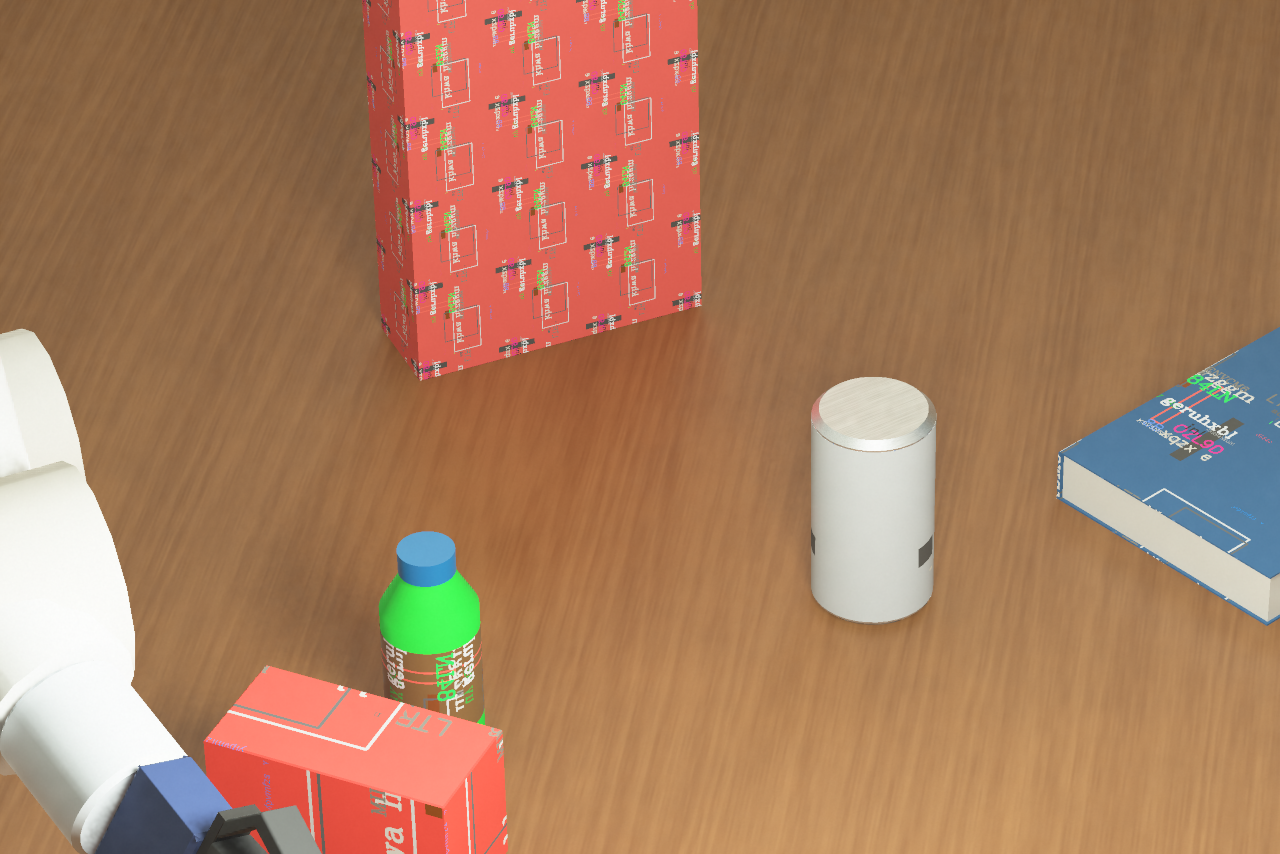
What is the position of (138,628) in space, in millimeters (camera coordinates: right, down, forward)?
(-270, 109, 2668)

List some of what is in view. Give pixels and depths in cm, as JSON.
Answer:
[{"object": "can", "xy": [872, 500], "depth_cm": 260.5}, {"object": "box", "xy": [361, 768], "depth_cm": 244.2}]

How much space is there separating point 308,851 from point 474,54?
715 millimetres

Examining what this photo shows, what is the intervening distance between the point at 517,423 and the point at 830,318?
20.7cm

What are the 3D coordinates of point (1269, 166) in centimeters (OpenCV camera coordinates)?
(38.4, -15.9, 302.1)

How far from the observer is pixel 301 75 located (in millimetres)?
3129

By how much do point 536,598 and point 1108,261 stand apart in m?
0.462

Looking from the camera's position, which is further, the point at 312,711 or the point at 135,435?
the point at 135,435

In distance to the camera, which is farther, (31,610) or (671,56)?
(671,56)

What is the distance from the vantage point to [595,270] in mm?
2861

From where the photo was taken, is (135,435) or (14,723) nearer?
(14,723)

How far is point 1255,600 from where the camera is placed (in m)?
2.652

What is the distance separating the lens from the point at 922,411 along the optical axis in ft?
8.554

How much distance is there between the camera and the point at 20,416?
251.6 centimetres

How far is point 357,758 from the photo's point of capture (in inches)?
96.40

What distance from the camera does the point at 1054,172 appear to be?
3.020 m

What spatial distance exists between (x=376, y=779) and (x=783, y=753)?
0.245m

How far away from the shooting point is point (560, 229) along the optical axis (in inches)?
111.60
